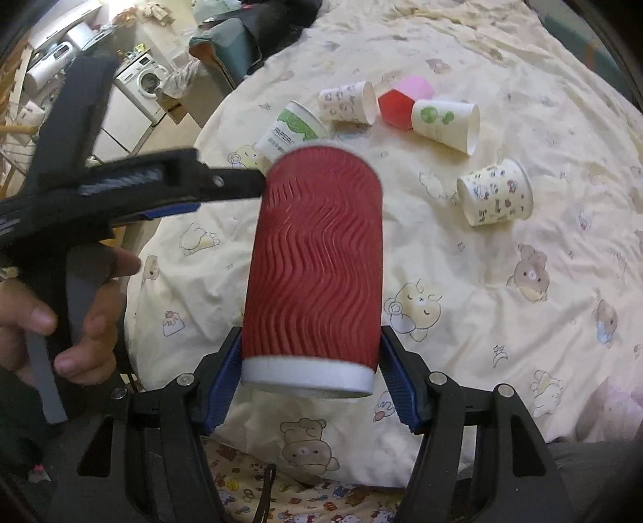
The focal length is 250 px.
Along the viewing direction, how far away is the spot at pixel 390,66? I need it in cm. 36.7
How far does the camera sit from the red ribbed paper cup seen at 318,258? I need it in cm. 9.7
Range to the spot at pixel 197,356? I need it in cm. 22.8
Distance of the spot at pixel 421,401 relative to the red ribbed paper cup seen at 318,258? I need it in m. 0.065
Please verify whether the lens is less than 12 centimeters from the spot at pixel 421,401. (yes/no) yes
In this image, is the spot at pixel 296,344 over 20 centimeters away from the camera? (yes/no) no
